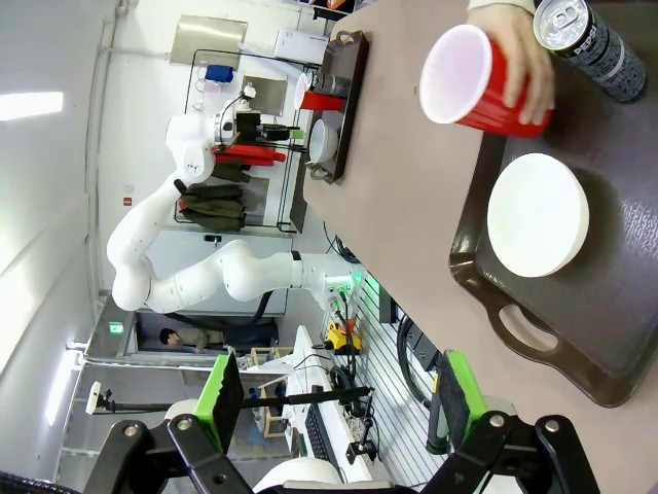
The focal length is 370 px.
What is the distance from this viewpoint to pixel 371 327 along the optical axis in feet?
3.361

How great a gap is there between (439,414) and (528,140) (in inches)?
20.02

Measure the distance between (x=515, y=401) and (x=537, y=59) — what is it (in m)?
0.353

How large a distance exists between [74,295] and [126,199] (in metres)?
1.368

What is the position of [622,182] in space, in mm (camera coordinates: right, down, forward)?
(260, -64, 253)

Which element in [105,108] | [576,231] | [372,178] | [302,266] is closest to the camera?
[576,231]

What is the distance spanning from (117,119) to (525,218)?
459.3cm

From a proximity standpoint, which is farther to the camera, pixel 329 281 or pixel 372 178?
pixel 329 281

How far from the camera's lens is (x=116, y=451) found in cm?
7.8

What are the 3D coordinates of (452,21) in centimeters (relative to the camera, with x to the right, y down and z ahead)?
(19.5, -36.9, 48.6)

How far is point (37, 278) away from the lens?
2387 millimetres

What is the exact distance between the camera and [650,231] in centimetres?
22.7

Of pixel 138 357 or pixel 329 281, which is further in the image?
pixel 138 357

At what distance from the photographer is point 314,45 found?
398.9 cm

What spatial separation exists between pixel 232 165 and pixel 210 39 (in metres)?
1.590

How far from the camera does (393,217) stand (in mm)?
661

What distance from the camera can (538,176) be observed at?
11.62 inches

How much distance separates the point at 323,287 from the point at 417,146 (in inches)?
24.57

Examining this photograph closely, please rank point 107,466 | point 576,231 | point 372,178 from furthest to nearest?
1. point 372,178
2. point 576,231
3. point 107,466

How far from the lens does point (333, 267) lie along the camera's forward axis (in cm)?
112.8

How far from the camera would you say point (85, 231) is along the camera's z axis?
355.2 cm

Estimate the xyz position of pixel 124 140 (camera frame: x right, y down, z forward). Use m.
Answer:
(-2.435, -1.353, 3.817)

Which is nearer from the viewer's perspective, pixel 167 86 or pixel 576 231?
pixel 576 231
